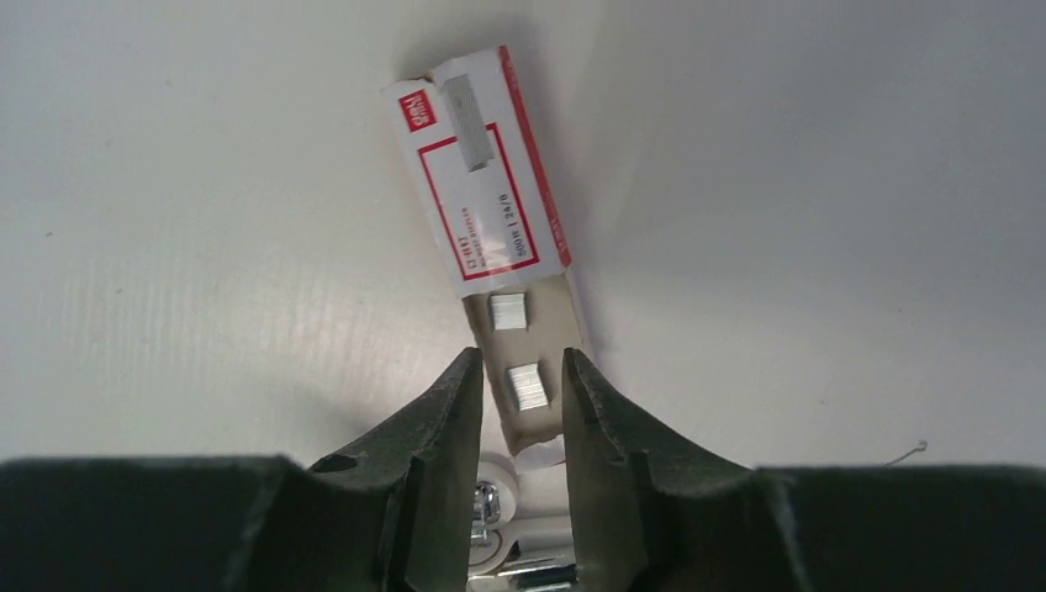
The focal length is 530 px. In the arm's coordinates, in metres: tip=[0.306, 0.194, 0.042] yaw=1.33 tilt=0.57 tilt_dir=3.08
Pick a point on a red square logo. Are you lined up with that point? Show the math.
Red square logo: at (420, 114)
Going straight down, the gripper lands at: (532, 314)
Offset right in the picture: about -0.032 m
Offset up in the picture: about 0.064 m
Picture right, in the arm's axes = (cos(yaw), sin(yaw)) = (cos(1.33), sin(1.33)) = (0.238, 0.971)
Picture up, in the arm's axes = (-sin(yaw), cos(yaw)) = (-0.971, 0.238)
Move = offset right * picture right + offset up * picture up = -0.032 * (0.238, 0.971) + 0.064 * (-0.971, 0.238) = (-0.070, -0.016) m
Target = tip + move = (0.306, 0.194) + (-0.070, -0.016) = (0.236, 0.178) m
Length of the move = sqrt((-0.070)^2 + (-0.016)^2) = 0.072 m
Lined up (within 0.02 m)? 0.072 >= 0.02, so no
